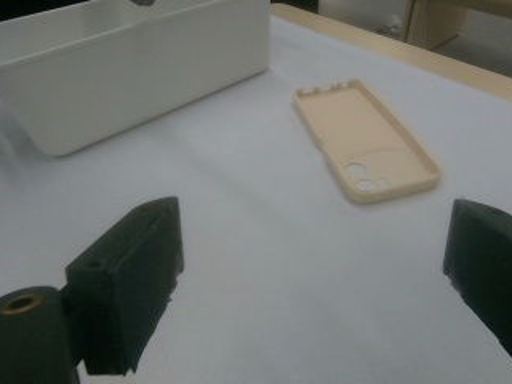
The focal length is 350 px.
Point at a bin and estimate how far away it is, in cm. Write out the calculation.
Location: (125, 60)
Edge pixels: (0, 95), (270, 32)
Span in pixels = sqrt((270 - 0)**2 + (95 - 32)**2) = 277 px
True span ~ 26.0 cm
Depth = focal length * true span / span in pixels = 350 * 26.0 / 277 = 32.9 cm
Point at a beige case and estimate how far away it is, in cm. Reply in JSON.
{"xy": [367, 140], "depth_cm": 32.6}
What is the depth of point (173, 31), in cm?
31.9
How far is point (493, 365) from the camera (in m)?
0.188
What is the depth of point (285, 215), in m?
0.267
